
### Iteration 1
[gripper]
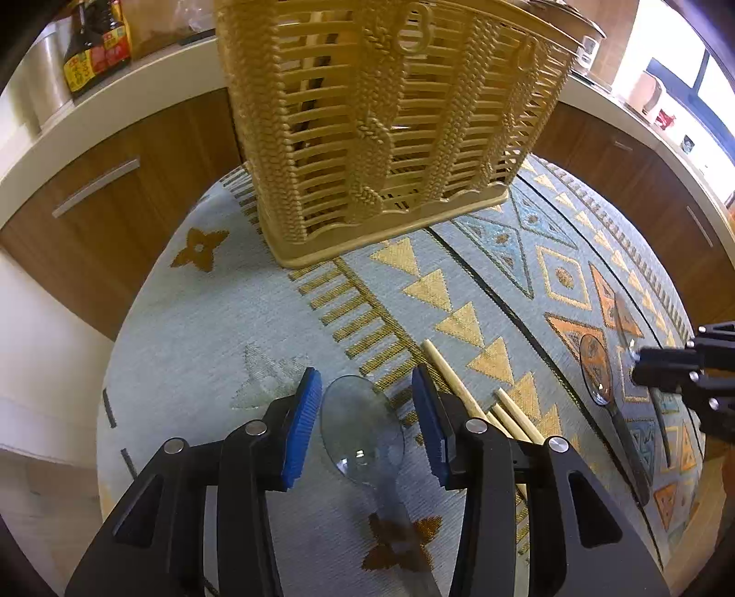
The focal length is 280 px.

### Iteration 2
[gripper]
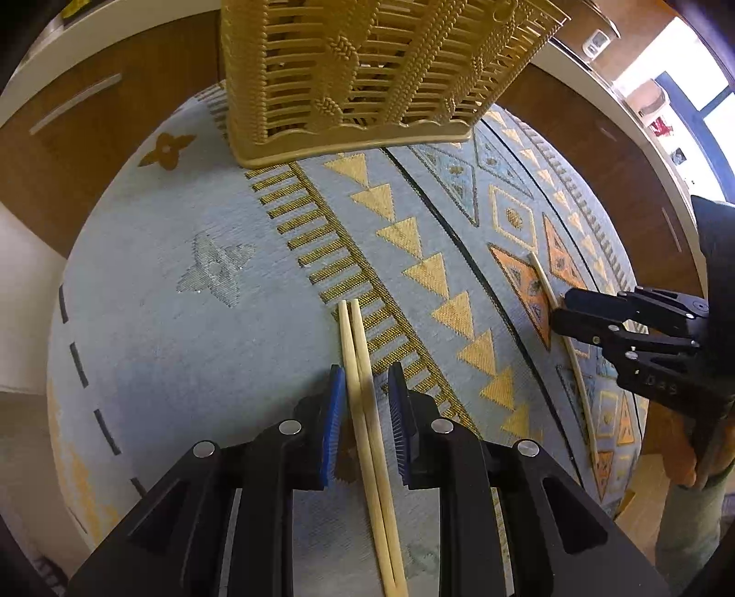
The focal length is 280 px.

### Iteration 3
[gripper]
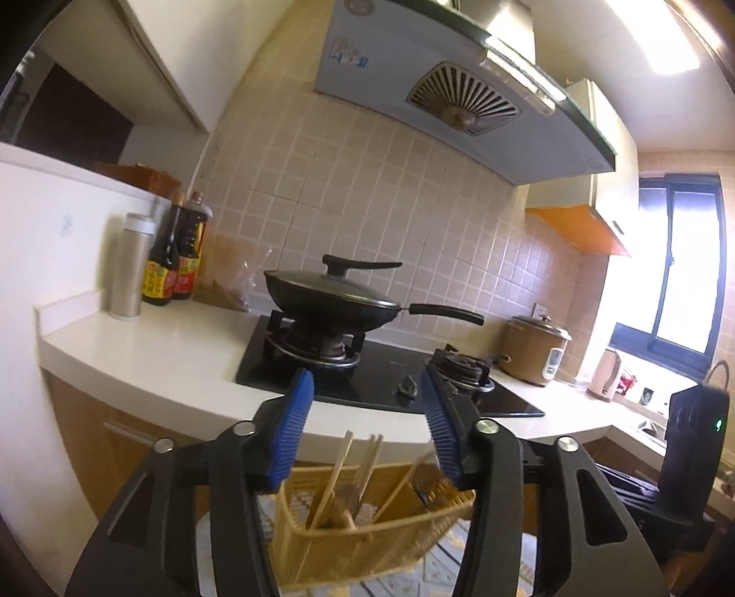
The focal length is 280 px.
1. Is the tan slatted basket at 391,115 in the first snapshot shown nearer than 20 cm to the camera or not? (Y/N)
Y
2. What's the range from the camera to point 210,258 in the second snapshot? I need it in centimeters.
12.5
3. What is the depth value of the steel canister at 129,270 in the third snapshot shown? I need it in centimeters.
37.7
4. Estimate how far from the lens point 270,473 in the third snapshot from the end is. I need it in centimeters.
6.4
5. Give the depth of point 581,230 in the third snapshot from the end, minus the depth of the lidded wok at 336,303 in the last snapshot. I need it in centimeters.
-29.7
